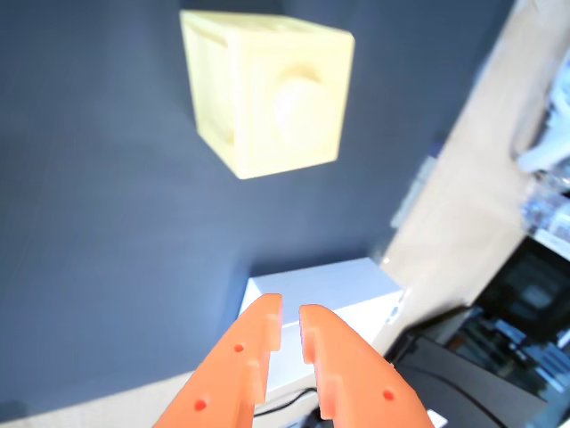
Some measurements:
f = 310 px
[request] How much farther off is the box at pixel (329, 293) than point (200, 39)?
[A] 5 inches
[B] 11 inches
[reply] A
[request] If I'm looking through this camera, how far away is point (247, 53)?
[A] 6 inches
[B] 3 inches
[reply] B
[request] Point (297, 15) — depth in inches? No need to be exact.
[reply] 5 inches
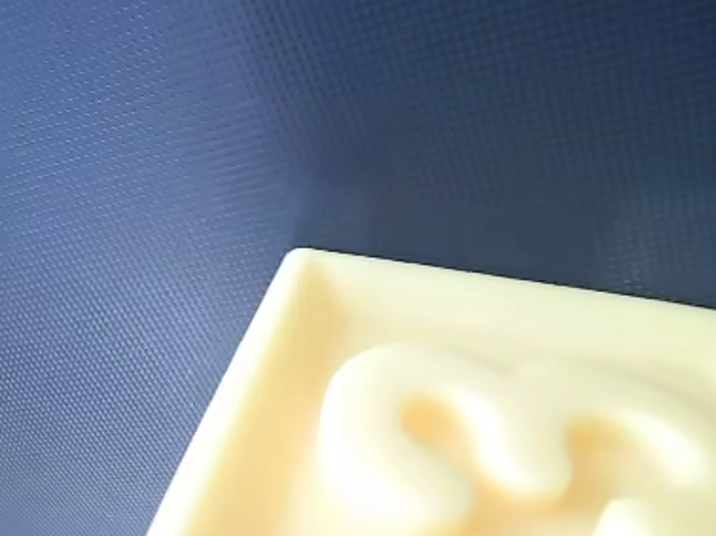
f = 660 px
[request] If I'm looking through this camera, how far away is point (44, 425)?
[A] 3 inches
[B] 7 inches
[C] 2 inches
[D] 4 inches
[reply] B
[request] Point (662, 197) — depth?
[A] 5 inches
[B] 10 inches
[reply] A
